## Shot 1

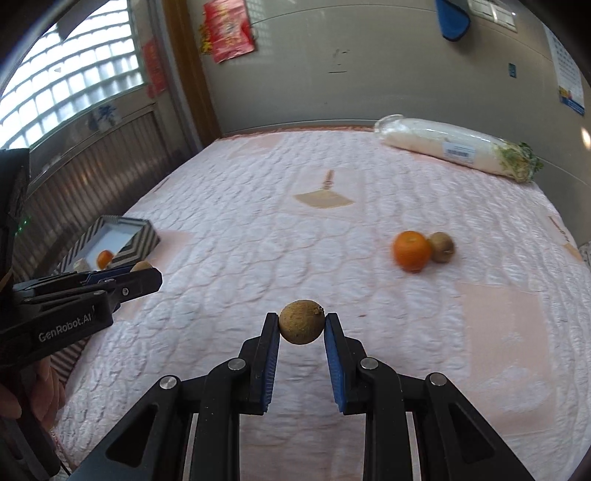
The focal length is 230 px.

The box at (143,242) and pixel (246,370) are 25.8 cm apart.
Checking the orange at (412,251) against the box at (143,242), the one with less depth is the orange.
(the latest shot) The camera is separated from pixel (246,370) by 7.3 cm.
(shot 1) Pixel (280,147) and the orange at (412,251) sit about 38.2 cm from each other.
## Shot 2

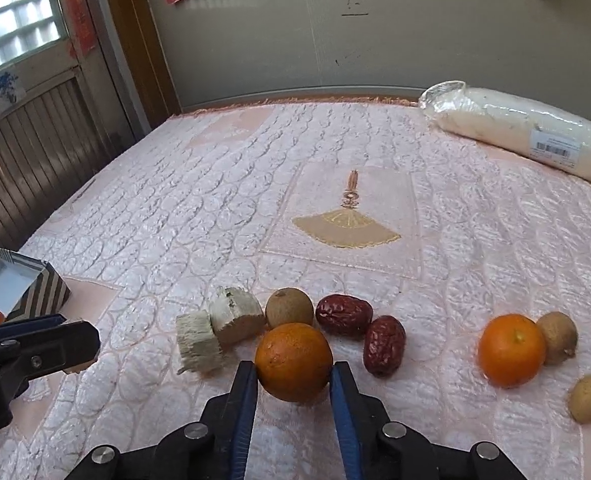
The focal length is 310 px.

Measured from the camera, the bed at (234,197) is 27.3 cm away.
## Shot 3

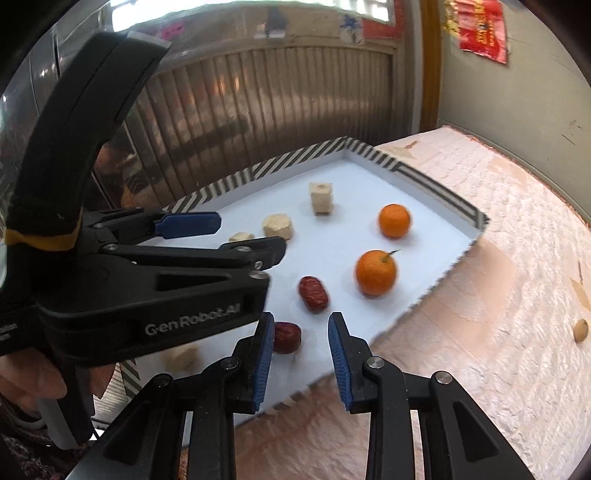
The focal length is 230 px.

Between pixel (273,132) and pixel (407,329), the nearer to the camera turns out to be pixel (407,329).
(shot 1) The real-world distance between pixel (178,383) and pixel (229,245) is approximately 18.9 cm.
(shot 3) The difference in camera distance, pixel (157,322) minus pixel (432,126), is -52.0 cm.
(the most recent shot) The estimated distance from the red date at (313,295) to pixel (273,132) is 34.8 cm.
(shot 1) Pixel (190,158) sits 69.8 cm from the camera.
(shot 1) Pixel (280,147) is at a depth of 43.8 cm.
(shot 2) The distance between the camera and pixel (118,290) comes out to 20.1 cm.
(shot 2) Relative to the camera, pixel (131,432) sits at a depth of 11.8 cm.
